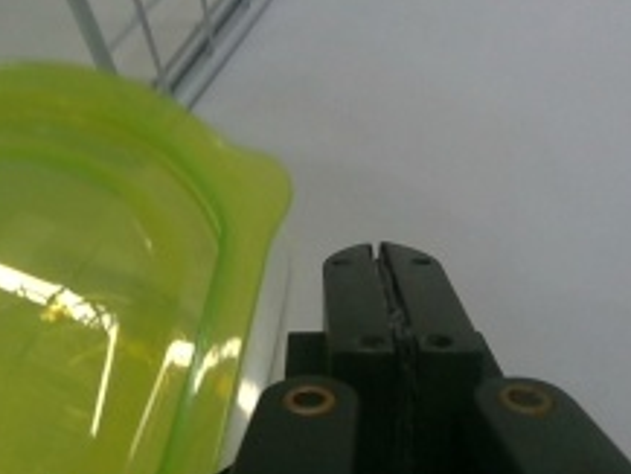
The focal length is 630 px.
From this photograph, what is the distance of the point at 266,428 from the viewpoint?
0.07 m

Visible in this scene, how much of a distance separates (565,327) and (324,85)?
103 mm

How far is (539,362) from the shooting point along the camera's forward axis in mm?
155

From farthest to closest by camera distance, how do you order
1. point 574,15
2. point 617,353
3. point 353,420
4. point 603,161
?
point 574,15 > point 603,161 > point 617,353 > point 353,420

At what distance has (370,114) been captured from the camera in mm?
196

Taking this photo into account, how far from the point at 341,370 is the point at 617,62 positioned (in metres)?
0.17

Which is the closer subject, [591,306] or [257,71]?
[591,306]

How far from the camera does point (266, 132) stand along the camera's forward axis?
0.19 meters

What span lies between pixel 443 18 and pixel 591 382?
12.9 cm

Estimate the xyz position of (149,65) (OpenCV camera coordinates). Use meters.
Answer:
(-0.049, -0.051, 0.189)

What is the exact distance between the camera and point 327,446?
0.209 feet

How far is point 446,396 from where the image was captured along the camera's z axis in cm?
7.6

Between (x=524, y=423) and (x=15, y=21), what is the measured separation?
7.87 inches

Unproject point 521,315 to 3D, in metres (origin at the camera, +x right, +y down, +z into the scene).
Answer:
(0.053, 0.020, 0.161)

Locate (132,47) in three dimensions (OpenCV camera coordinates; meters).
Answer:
(-0.055, -0.057, 0.194)

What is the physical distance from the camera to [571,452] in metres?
0.06

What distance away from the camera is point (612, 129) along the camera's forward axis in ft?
0.62

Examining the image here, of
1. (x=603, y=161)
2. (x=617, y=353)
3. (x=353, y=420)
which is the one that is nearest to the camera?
(x=353, y=420)

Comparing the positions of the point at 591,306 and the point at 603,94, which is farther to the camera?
the point at 603,94

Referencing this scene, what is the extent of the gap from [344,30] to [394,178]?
0.206 ft

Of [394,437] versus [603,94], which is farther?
[603,94]

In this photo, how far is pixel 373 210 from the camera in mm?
178

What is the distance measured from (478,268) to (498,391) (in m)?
0.10
